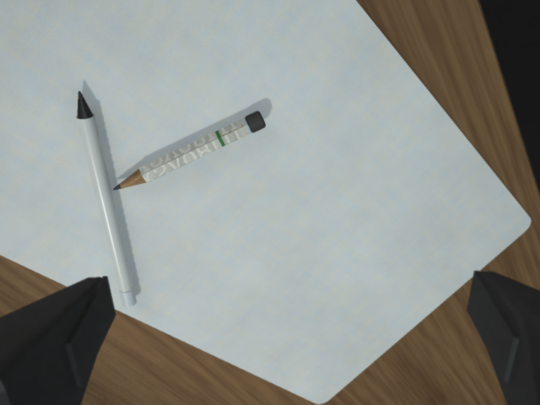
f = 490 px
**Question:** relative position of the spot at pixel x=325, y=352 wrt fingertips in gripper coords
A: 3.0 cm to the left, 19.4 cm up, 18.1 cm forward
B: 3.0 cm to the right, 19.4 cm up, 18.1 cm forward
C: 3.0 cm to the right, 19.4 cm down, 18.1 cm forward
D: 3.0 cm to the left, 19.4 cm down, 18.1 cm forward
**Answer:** C

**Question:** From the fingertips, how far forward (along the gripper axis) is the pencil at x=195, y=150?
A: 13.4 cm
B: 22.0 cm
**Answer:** A

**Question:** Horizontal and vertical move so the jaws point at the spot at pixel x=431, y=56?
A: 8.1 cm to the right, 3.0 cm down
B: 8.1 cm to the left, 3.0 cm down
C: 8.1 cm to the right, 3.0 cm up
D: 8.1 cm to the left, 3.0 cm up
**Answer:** C

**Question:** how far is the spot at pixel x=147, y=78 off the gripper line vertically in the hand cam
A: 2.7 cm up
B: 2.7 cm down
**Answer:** A

